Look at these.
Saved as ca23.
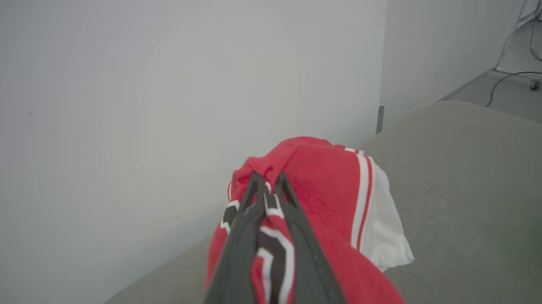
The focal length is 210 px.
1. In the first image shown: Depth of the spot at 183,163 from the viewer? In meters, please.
0.484 m.
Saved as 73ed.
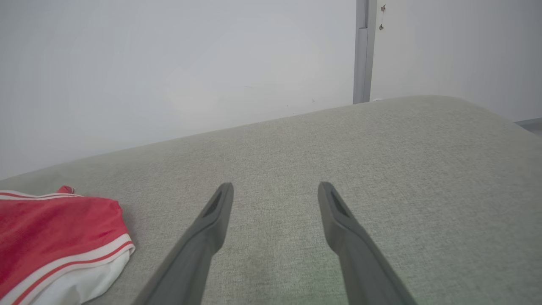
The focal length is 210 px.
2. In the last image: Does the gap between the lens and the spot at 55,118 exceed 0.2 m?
Yes.
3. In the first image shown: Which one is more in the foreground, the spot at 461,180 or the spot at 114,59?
The spot at 114,59.
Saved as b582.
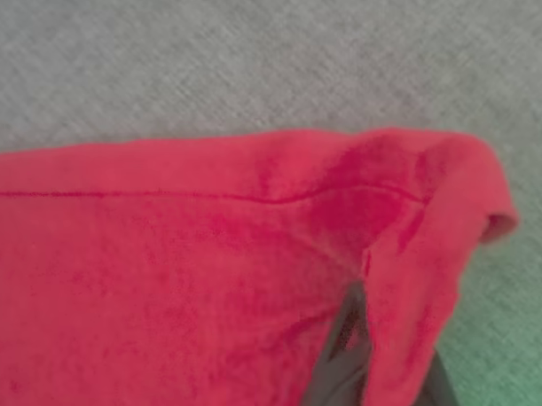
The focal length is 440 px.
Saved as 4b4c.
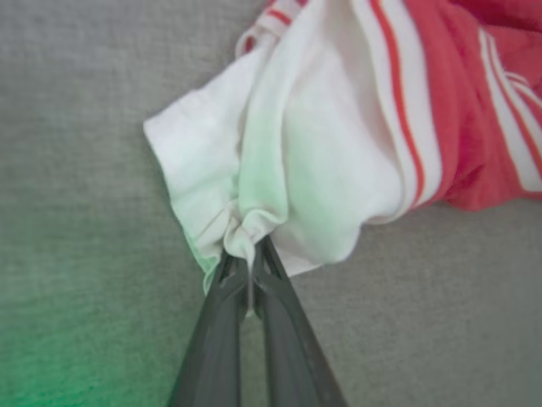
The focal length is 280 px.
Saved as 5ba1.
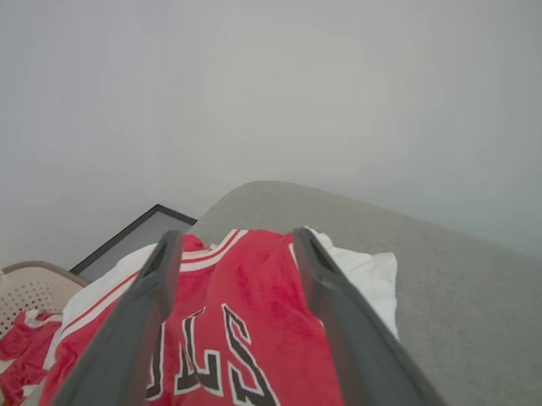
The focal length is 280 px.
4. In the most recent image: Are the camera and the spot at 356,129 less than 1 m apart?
Yes.
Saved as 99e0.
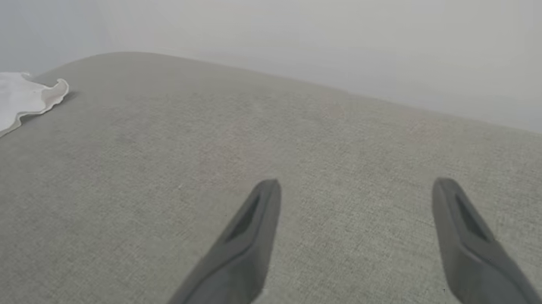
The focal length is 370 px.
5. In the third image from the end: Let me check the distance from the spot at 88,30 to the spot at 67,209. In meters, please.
0.063 m.
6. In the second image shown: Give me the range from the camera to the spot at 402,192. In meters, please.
0.188 m.
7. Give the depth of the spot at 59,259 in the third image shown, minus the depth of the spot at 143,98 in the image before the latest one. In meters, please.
-0.524 m.
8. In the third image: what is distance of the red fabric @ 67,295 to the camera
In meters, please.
0.121 m.
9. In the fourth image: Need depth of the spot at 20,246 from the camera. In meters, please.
0.074 m.
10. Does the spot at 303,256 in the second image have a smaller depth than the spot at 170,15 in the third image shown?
No.
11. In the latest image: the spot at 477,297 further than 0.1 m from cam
No.
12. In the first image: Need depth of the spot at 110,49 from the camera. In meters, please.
0.331 m.
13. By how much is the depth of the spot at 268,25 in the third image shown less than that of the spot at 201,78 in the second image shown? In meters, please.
0.378 m.
